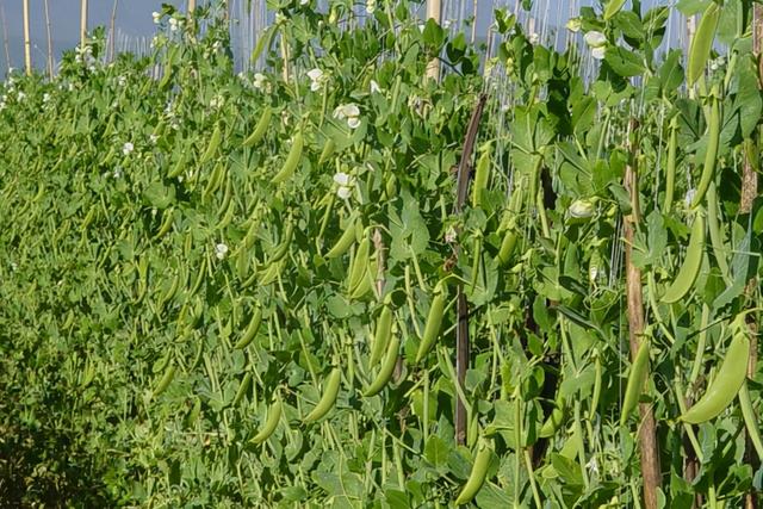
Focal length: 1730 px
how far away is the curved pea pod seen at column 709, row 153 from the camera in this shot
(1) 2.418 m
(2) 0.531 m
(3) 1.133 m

(3) 1.133 m

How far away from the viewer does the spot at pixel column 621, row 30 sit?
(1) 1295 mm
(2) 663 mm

(1) 1295 mm

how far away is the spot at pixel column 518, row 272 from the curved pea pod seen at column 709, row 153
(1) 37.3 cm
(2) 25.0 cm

(1) 37.3 cm

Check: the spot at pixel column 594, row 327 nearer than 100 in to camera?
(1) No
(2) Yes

(2) Yes

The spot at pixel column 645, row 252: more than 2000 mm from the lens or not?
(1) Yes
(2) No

(2) No

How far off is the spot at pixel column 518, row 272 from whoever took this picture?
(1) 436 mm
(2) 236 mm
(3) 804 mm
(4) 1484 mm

(4) 1484 mm

